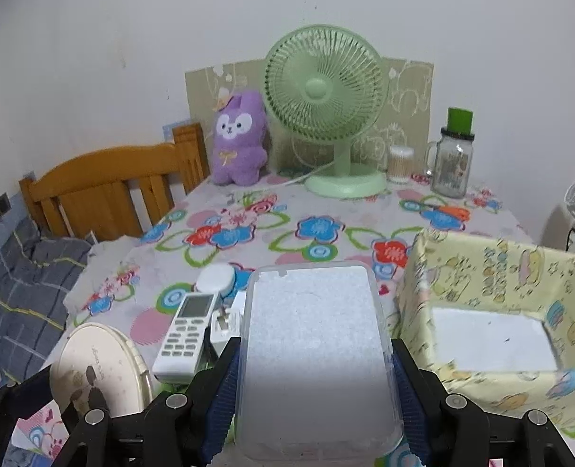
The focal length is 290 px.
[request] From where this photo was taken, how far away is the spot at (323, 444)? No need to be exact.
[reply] The depth is 3 inches.
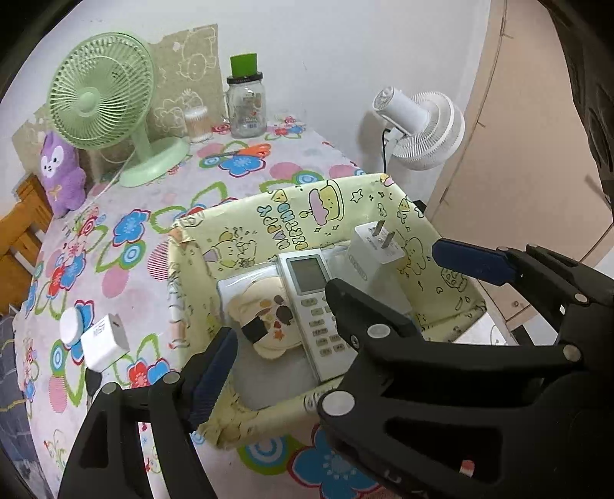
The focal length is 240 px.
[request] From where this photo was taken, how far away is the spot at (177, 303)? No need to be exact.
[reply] The depth is 5 inches.
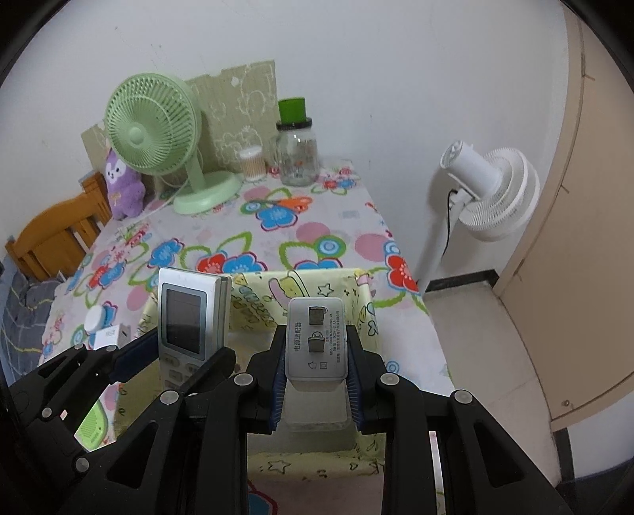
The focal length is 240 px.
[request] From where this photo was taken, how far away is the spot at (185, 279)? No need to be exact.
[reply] The depth is 5 inches.
